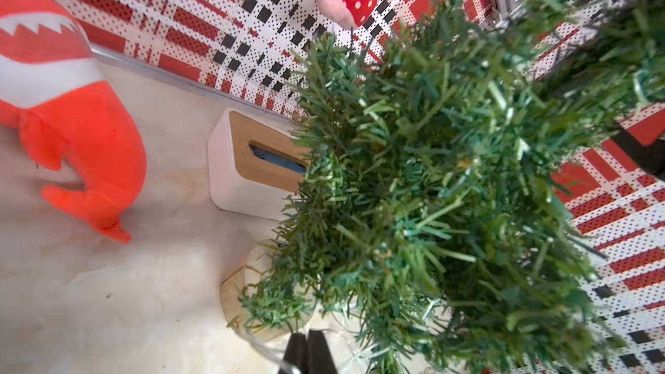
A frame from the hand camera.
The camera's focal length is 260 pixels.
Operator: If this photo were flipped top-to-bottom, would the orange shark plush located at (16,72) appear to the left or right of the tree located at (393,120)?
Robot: left
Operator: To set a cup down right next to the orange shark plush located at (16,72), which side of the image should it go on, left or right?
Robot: left
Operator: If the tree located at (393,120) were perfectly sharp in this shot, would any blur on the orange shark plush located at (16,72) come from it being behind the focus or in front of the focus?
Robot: behind the focus
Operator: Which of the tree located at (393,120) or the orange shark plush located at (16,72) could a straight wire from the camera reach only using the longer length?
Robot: the orange shark plush
